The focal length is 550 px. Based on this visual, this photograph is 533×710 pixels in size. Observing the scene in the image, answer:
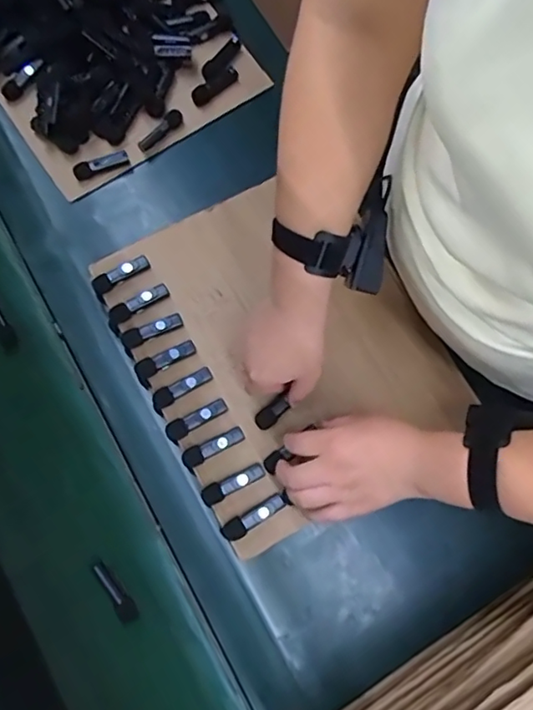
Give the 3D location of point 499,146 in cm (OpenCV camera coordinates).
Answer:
(10.6, -9.5, 25.1)

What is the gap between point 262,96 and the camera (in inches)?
26.80

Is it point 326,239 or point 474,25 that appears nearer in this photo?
point 474,25

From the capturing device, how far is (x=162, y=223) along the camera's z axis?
0.649 m

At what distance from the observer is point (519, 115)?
0.231 m

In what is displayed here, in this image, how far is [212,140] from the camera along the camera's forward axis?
2.194 feet

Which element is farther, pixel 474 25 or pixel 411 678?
pixel 411 678

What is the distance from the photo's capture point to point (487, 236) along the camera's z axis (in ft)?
1.042

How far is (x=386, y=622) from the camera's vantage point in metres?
0.551

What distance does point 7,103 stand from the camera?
2.186 ft

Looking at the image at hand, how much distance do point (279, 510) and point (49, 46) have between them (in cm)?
55.3

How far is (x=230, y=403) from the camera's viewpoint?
1.852 feet

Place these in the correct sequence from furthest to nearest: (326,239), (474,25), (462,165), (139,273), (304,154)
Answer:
(139,273) → (326,239) → (304,154) → (462,165) → (474,25)

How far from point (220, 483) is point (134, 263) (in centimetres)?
24.7

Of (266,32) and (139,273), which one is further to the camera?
(266,32)

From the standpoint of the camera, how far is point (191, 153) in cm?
66.2

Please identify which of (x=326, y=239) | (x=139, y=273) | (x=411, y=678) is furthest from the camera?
(x=139, y=273)

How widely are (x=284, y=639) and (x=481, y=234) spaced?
0.429 meters

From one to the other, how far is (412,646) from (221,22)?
2.468 ft

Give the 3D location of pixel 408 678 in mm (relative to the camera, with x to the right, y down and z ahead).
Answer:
(130, 296, 505)

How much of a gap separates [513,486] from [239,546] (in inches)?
10.22

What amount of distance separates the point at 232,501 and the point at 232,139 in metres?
0.425

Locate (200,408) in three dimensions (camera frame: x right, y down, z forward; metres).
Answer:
(-0.066, 0.055, 0.559)
